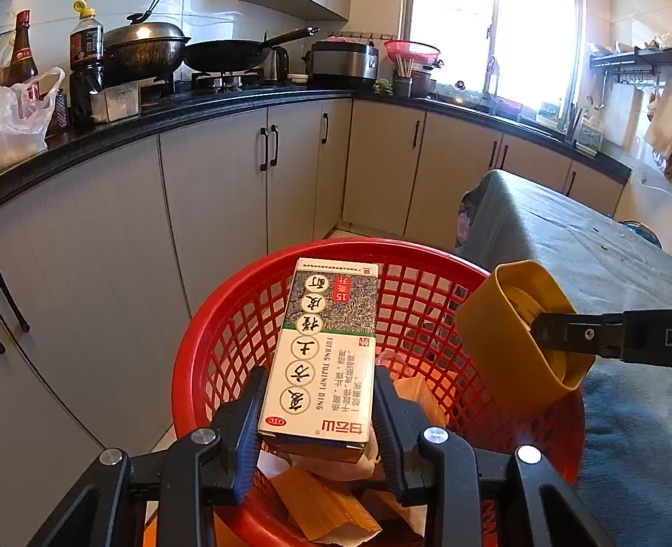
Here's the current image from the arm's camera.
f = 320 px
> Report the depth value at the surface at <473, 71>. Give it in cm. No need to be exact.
Roughly 154 centimeters
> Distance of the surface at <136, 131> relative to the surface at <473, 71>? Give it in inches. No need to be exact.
Roughly 75 inches
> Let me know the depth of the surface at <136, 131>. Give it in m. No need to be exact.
Roughly 0.42 meters
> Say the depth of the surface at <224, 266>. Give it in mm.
Roughly 830 millimeters
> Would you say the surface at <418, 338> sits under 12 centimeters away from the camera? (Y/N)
N
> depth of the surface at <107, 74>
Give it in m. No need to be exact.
Roughly 0.50 meters
